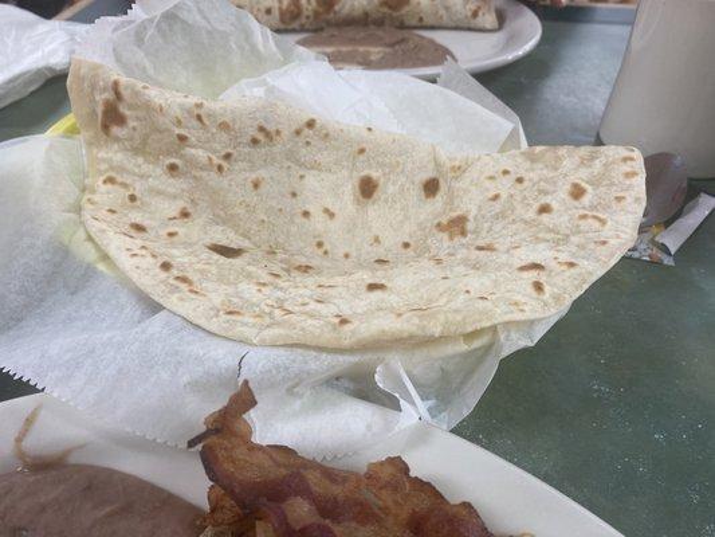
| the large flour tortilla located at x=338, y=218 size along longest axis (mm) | 270 |
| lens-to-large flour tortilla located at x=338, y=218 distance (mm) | 500 |
